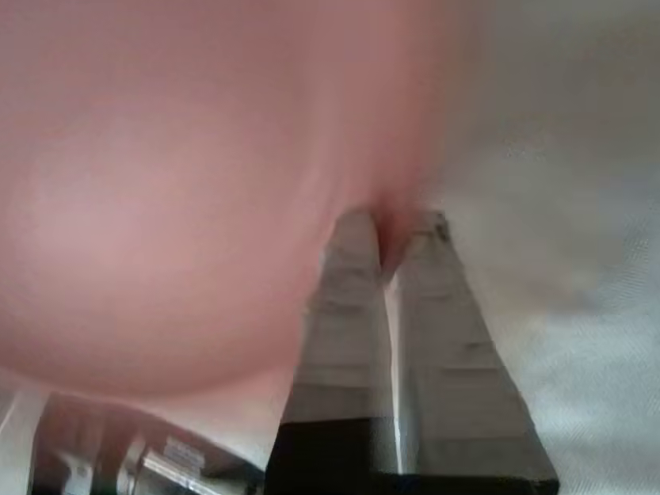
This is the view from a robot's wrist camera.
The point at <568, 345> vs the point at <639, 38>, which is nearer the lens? The point at <639, 38>
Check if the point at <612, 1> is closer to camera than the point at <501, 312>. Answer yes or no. Yes
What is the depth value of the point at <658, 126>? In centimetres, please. Approximately 10.9 centimeters
